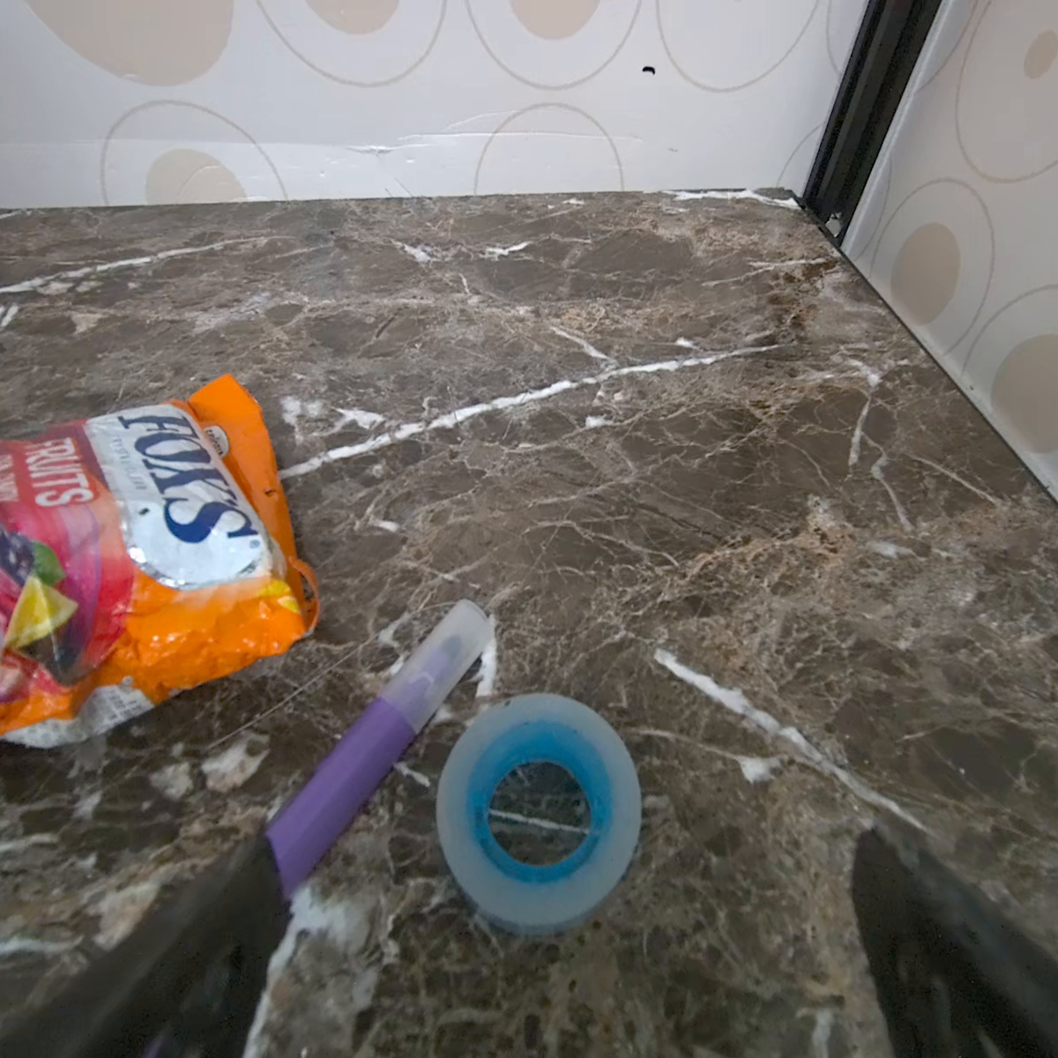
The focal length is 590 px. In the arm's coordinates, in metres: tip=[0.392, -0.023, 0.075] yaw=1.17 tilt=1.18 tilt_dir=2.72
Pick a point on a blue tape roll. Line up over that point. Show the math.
Blue tape roll: pixel (539, 813)
Going straight down, the gripper lands at: (560, 920)
Offset right in the picture ≈ -0.005 m
Offset up in the picture ≈ 0.025 m
Picture right, in the arm's axes = (cos(yaw), sin(yaw)) = (cos(1.17), sin(1.17)) = (0.390, 0.921)
Picture up, in the arm's axes = (-sin(yaw), cos(yaw)) = (-0.921, 0.390)
Move = offset right · picture right + offset up · picture up = -0.005 · (0.390, 0.921) + 0.025 · (-0.921, 0.390) = (-0.025, 0.005) m
New position = tip + move = (0.392, -0.023) + (-0.025, 0.005) = (0.367, -0.018) m
Length of the move = √((-0.025)² + 0.005²) = 0.025 m
Lined up before moving (within 0.02 m)? 0.025 ≥ 0.02, so no
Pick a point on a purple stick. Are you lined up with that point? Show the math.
Purple stick: pixel (358, 769)
Going straight down, the gripper lands at: (560, 920)
Offset right in the picture ≈ -0.051 m
Offset up in the picture ≈ 0.031 m
Picture right, in the arm's axes = (cos(yaw), sin(yaw)) = (cos(1.17), sin(1.17)) = (0.390, 0.921)
Picture up, in the arm's axes = (-sin(yaw), cos(yaw)) = (-0.921, 0.390)
Move = offset right · picture right + offset up · picture up = -0.051 · (0.390, 0.921) + 0.031 · (-0.921, 0.390) = (-0.048, -0.035) m
New position = tip + move = (0.392, -0.023) + (-0.048, -0.035) = (0.344, -0.058) m
Length of the move = √((-0.048)² + (-0.035)²) = 0.059 m
Lined up (within 0.02 m)? 0.059 ≥ 0.02, so no
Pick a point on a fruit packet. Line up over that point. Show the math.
Fruit packet: pixel (1, 566)
Going straight down, the gripper lands at: (560, 920)
Offset right in the picture ≈ -0.130 m
Offset up in the picture ≈ 0.057 m
Picture right, in the arm's axes = (cos(yaw), sin(yaw)) = (cos(1.17), sin(1.17)) = (0.390, 0.921)
Picture up, in the arm's axes = (-sin(yaw), cos(yaw)) = (-0.921, 0.390)
Move = offset right · picture right + offset up · picture up = -0.130 · (0.390, 0.921) + 0.057 · (-0.921, 0.390) = (-0.103, -0.098) m
New position = tip + move = (0.392, -0.023) + (-0.103, -0.098) = (0.289, -0.121) m
Length of the move = √((-0.103)² + (-0.098)²) = 0.142 m
Lined up before moving (within 0.02 m)? 0.142 ≥ 0.02, so no
